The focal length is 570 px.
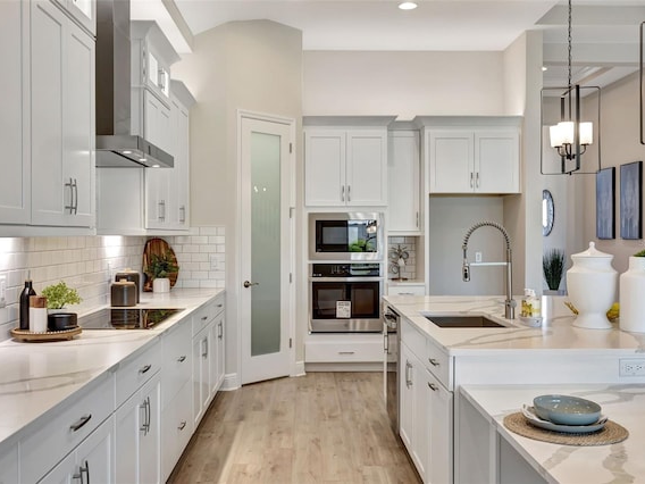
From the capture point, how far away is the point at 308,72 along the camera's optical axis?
6.20m

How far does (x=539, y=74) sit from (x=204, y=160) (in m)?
3.34

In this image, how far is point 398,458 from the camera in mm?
3553

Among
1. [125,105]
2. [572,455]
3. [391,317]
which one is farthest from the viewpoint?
[391,317]

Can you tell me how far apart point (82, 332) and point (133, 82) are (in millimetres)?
1593

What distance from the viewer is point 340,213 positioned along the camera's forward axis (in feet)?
18.7

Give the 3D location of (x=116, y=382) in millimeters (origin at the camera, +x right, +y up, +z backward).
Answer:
(-768, -523, -2134)

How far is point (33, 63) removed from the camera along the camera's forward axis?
1998 mm

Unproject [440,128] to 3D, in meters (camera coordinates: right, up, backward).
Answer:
(1.18, 1.14, -5.81)

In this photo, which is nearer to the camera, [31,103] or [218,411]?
[31,103]

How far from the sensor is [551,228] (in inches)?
351

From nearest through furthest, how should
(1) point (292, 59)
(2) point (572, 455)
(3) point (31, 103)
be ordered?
1. (2) point (572, 455)
2. (3) point (31, 103)
3. (1) point (292, 59)

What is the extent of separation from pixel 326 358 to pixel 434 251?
1.71 metres

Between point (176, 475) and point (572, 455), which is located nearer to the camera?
point (572, 455)

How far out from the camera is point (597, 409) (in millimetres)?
1686

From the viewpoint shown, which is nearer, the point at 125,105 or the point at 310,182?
the point at 125,105

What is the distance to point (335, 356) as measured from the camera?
18.6ft

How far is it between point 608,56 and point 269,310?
4.27 metres

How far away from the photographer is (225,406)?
4.60 m

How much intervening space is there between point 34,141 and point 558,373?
7.05 ft

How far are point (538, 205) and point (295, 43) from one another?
2844 millimetres

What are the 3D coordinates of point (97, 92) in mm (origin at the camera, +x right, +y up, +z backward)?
(-1190, 788, -3021)

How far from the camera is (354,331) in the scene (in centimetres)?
570
